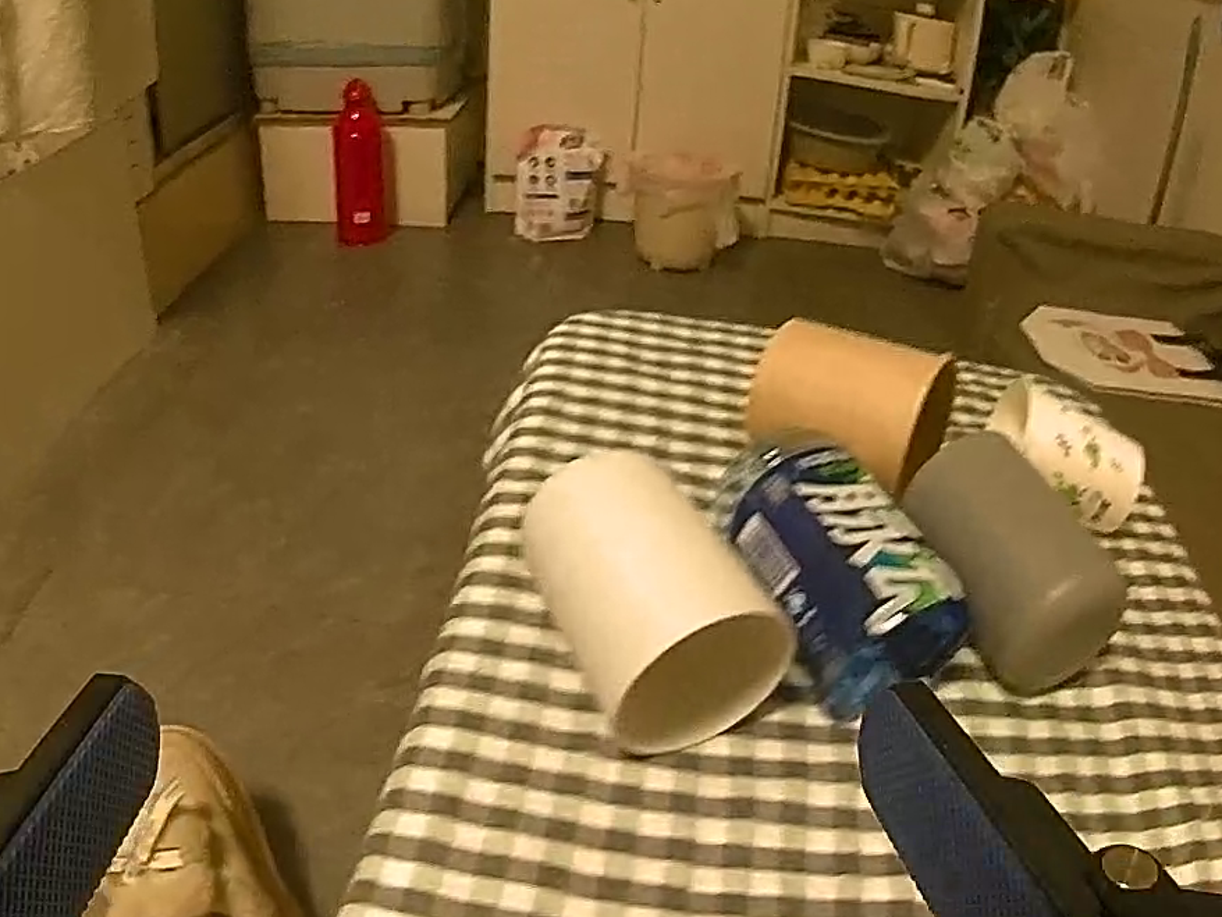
Q: The white cup at (x=664, y=617) stays put; if you carried the blue-labelled bottle there, would you move it right or left across the image?
A: Left
Q: What horizontal direction, left or right, takes the brown paper cup at (x=881, y=397) to the white cup at (x=664, y=617) in this picture?
A: Left
Q: Which direction must the gray cup at (x=1043, y=592) be moved, horizontally, to be centred in the photograph?
A: Left
Q: If the white cup at (x=664, y=617) is your reference, is the brown paper cup at (x=881, y=397) up or down in this image?
A: Up
Q: In the image, going from the gray cup at (x=1043, y=592) to the brown paper cup at (x=881, y=397), is the direction up or down?
A: Up
Q: Which direction in the image, down or up, should the brown paper cup at (x=881, y=397) be moved toward the blue-labelled bottle?
A: Down
Q: if the fingers only open to 90 mm, is the white cup at (x=664, y=617) narrow enough for them? Write 1 for yes and 0 for no.
A: 1
